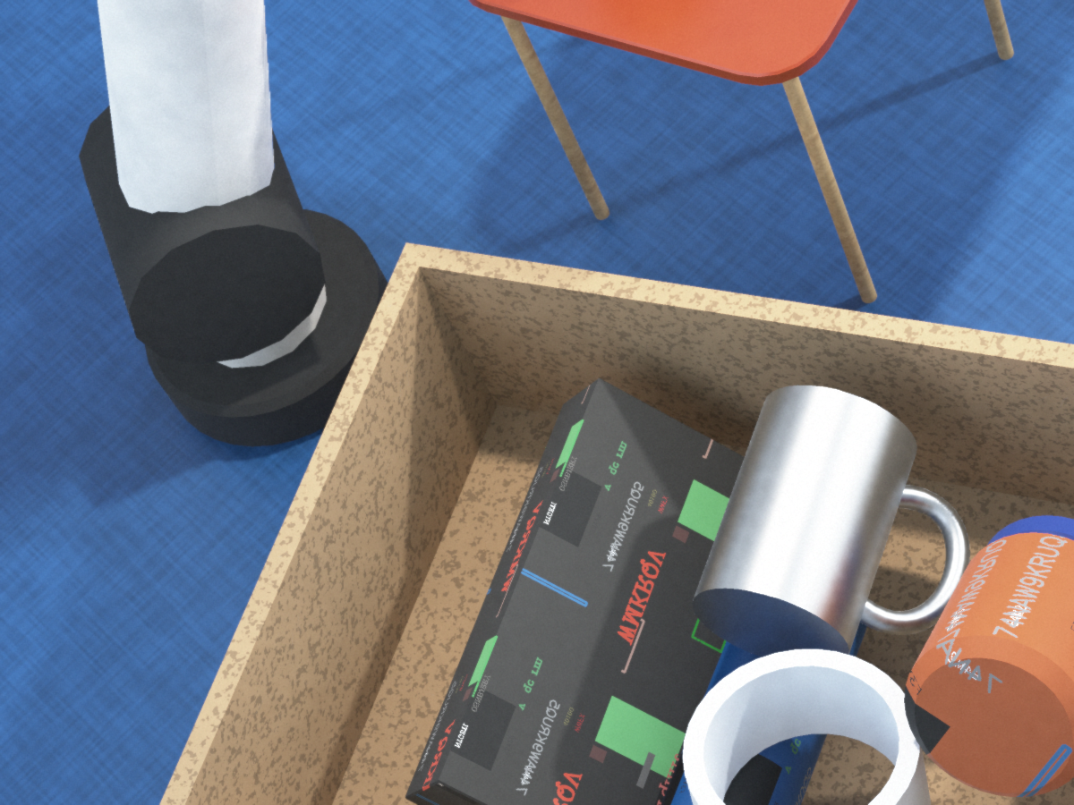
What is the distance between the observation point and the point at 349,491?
137.3 centimetres

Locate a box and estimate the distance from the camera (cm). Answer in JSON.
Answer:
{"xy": [589, 620], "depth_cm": 133.4}

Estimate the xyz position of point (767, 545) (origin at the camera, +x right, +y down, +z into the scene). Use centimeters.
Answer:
(9.1, 5.7, 126.5)

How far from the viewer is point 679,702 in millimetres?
1339

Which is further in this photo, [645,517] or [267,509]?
[267,509]

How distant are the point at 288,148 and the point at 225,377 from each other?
164mm

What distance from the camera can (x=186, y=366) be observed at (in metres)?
1.517

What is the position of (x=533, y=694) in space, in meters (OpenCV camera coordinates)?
(-0.001, 0.121, 1.314)

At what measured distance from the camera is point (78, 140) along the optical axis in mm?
1663

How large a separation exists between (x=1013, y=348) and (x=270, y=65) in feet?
1.691

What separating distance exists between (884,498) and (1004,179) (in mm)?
253

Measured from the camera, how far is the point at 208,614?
4.857 ft

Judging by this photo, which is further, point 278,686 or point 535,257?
point 535,257

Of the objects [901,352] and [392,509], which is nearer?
[901,352]

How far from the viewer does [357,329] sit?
1500mm

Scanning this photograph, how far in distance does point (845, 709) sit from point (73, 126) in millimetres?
605

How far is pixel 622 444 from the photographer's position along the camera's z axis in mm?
1365

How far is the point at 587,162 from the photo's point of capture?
61.34 inches
